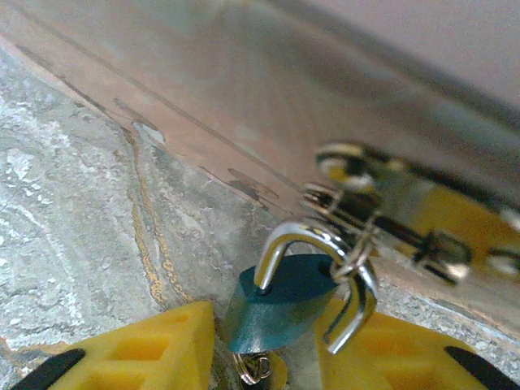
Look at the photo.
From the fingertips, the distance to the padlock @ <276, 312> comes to 2.6 centimeters.
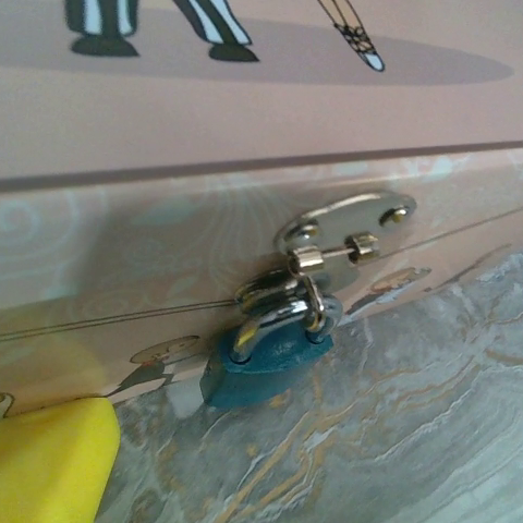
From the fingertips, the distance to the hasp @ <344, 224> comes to 4.9 centimeters.
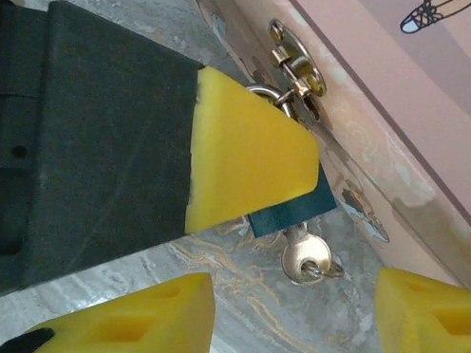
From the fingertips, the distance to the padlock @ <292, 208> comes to 2.1 centimeters.
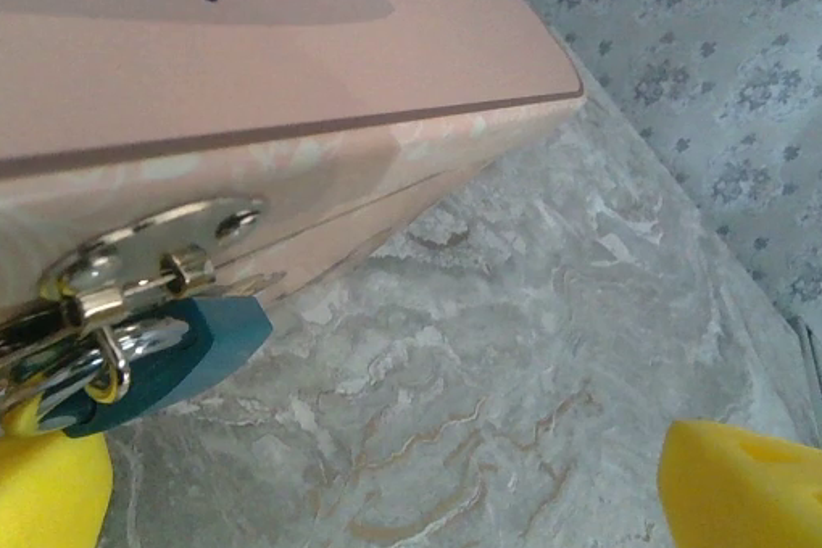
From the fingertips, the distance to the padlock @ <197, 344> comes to 3.4 centimeters.
